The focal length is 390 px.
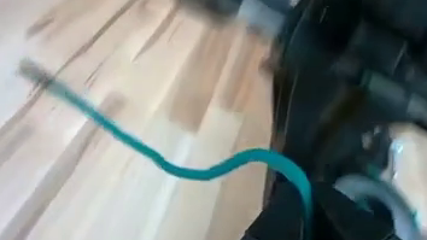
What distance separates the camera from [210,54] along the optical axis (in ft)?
1.553

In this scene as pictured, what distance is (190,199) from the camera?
0.326 m

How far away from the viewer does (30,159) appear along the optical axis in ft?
0.951

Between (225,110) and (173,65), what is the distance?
73mm

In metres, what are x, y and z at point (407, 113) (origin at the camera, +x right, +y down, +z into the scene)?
(0.089, -0.003, 0.170)

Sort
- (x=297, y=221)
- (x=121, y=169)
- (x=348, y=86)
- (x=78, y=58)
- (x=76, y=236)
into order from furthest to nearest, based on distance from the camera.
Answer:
(x=78, y=58) → (x=121, y=169) → (x=76, y=236) → (x=348, y=86) → (x=297, y=221)

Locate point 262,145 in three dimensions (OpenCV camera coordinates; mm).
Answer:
(53, 27, 410)

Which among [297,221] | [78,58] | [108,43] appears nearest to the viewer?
[297,221]

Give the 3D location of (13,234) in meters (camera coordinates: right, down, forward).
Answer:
(-0.122, 0.071, 0.253)

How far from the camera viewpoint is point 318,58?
16.6 centimetres

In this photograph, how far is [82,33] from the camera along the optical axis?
0.398m

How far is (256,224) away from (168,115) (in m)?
0.308

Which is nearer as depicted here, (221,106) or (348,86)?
(348,86)

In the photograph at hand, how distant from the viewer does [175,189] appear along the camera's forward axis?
326 millimetres

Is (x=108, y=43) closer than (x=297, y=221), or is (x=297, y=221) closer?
(x=297, y=221)

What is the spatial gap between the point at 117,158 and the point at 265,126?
176 mm

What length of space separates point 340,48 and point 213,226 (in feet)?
0.655

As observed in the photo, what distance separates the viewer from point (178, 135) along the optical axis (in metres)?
0.368

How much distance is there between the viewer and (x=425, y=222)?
1.484 ft

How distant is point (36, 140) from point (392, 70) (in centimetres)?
25.1

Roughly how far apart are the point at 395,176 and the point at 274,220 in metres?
0.472

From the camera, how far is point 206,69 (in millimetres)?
451
